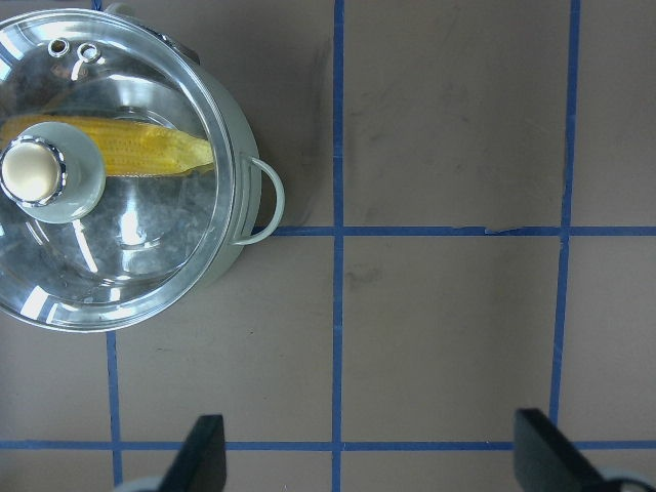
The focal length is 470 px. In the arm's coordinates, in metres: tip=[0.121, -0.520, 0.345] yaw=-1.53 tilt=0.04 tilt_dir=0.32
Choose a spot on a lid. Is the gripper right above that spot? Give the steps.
Lid: pixel (133, 255)
Spot straight below the gripper: (346, 282)
Offset right in the image ≈ -0.184 m
Offset up in the image ≈ 0.038 m
Image right, in the arm's axes = (cos(yaw), sin(yaw)) = (cos(-1.53), sin(-1.53)) = (0.041, -0.999)
Image up, in the arm's axes = (-sin(yaw), cos(yaw)) = (0.999, 0.041)
Move = offset right × image right + offset up × image up = -0.184 × (0.041, -0.999) + 0.038 × (0.999, 0.041) = (0.030, 0.185) m
New position = tip + move = (0.121, -0.520) + (0.030, 0.185) = (0.151, -0.335) m
Distance to move = √(0.030² + 0.185²) = 0.187 m
Lined up (within 0.02 m)? 0.187 ≥ 0.02, so no
